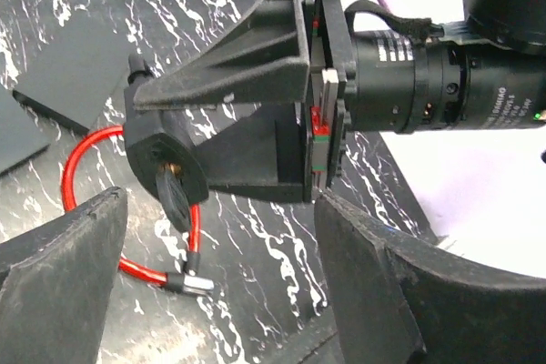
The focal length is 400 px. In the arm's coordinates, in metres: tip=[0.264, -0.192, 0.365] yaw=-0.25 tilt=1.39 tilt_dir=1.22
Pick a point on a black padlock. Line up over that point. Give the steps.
Black padlock: pixel (171, 195)
Where the gripper would land: (64, 299)
Gap right in the image ≈ -0.003 m
Gap up in the image ≈ 0.014 m
Image right, in the arm's axes = (cos(yaw), sin(yaw)) = (cos(-0.25), sin(-0.25)) = (0.969, -0.247)
Image up, in the arm's axes = (-sin(yaw), cos(yaw)) = (0.247, 0.969)
Move = gap right × image right + gap up × image up = -0.003 × (0.969, -0.247) + 0.014 × (0.247, 0.969) = (0.001, 0.014) m
Target = tip + move = (0.264, -0.192) + (0.001, 0.014) = (0.265, -0.178) m
Distance to move = √(0.001² + 0.014²) = 0.014 m
Lined up to begin with (within 0.02 m)? 0.014 < 0.02, so yes
